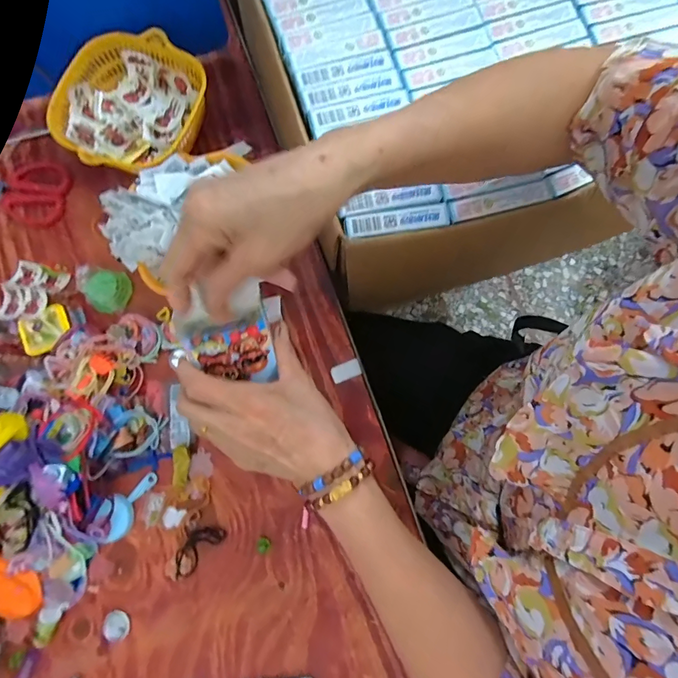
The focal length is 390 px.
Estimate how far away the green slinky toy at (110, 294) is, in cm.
42.2
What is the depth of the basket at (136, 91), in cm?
43.8
